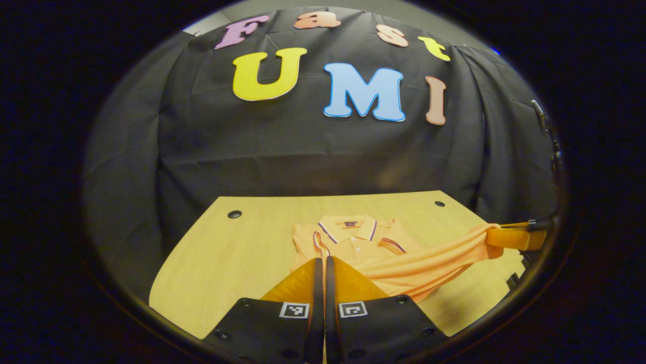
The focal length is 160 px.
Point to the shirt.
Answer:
(353, 244)

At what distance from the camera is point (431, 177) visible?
74.0cm

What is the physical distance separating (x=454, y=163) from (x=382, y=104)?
0.582m

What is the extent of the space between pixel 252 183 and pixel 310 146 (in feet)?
1.099

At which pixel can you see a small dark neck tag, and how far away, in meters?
(350, 223), 0.489 meters

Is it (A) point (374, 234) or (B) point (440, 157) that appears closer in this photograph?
(A) point (374, 234)

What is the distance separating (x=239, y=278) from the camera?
27.7cm

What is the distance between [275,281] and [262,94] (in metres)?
0.774

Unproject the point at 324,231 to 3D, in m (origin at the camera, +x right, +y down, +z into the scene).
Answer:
(0.003, 0.155, 0.467)

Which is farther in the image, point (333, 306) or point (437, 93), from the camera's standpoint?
point (437, 93)

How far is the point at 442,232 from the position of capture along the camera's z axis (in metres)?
0.424

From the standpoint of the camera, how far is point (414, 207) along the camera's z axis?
597 mm

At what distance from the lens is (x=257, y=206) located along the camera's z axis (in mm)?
613

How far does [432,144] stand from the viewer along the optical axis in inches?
26.55

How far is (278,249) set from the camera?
15.62 inches

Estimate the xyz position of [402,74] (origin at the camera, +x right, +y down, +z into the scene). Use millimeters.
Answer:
(392, -625, 540)

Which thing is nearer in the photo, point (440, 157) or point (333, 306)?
point (333, 306)

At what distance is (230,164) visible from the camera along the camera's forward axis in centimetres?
66.9

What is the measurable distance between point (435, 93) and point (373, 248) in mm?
872
